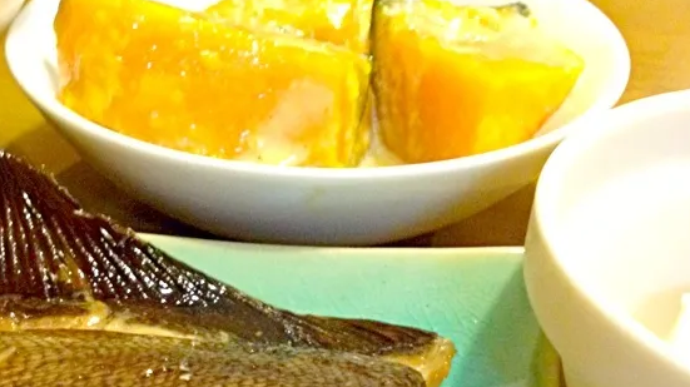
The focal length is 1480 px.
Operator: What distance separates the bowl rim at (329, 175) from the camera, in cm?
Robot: 29.2 cm
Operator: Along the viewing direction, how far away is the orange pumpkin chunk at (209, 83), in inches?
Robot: 12.3 in
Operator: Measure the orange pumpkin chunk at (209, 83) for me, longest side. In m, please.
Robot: 0.068 m
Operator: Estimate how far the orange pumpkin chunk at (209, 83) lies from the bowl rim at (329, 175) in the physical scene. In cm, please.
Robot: 3.8 cm
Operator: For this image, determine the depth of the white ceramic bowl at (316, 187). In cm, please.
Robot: 29.4 cm
